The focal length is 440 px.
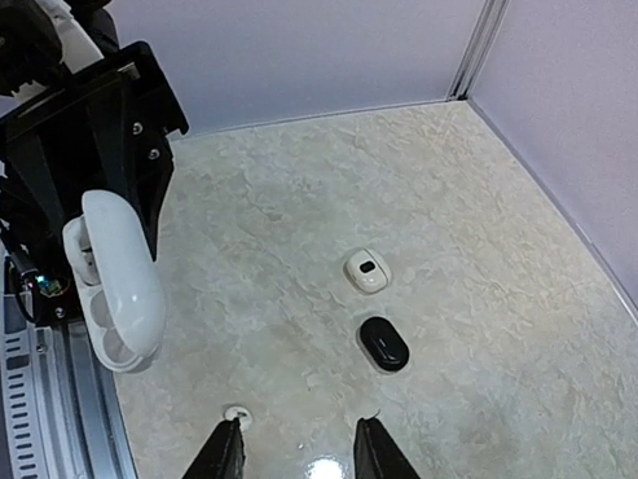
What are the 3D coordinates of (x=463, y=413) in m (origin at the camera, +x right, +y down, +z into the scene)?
(0.163, 0.195, 0.452)

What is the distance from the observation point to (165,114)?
22.5 cm

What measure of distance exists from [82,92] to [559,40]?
727 mm

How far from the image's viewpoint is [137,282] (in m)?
0.133

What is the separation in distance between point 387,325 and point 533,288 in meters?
0.246

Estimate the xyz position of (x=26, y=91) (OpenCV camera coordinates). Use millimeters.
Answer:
(-147, -73, 179)

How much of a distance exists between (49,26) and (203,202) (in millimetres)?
428

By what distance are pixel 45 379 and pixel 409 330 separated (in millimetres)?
409

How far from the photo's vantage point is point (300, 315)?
0.493 metres

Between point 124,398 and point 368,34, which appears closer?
point 124,398

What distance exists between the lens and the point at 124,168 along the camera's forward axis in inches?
6.68

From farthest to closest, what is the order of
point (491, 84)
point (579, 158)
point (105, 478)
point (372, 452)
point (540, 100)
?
1. point (491, 84)
2. point (540, 100)
3. point (579, 158)
4. point (105, 478)
5. point (372, 452)

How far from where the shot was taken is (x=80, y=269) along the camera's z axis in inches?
5.82

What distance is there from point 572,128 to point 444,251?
336mm

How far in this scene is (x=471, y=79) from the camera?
0.834 metres

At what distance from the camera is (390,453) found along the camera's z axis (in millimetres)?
78

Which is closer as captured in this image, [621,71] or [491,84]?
[621,71]

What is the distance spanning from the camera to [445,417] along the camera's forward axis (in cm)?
44.7

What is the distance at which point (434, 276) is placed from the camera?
1.829ft

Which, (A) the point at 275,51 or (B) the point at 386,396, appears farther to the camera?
(A) the point at 275,51

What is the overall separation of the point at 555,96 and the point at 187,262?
647 millimetres

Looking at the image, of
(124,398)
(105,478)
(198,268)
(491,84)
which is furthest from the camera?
(491,84)

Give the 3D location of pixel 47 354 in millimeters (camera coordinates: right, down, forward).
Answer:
(-289, 128, 402)
